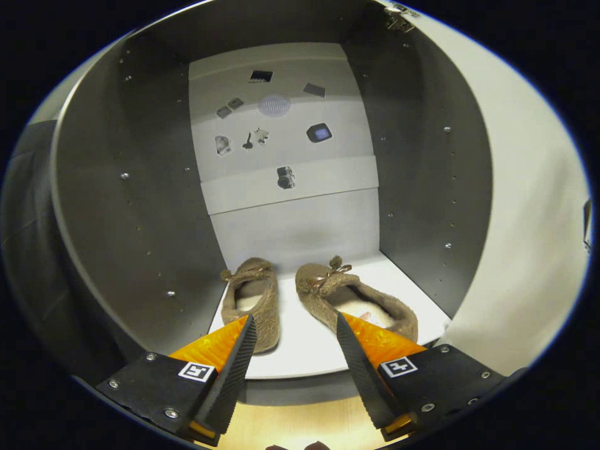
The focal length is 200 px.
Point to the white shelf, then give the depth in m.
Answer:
[302,350], 0.212 m

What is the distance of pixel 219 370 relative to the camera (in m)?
0.067

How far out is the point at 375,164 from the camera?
1.202 ft

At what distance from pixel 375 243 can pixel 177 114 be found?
488 millimetres

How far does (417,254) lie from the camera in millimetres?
287

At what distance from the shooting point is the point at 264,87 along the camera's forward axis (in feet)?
1.004

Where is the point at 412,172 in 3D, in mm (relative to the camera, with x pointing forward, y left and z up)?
(258, -164, 89)

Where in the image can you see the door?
(517, 219)

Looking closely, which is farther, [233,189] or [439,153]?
[233,189]

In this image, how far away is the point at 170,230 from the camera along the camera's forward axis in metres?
0.229

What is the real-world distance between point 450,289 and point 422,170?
18.5cm

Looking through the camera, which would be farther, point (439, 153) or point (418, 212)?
point (418, 212)

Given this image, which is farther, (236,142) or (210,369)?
(236,142)

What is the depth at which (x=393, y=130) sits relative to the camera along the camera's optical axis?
0.269 m

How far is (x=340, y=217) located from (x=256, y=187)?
0.175m

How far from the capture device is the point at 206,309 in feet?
0.880

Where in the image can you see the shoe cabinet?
[136, 187]

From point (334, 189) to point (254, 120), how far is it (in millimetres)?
212

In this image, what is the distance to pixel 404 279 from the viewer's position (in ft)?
1.050

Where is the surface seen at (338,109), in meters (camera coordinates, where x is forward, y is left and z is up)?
(0.331, -0.076, 0.255)
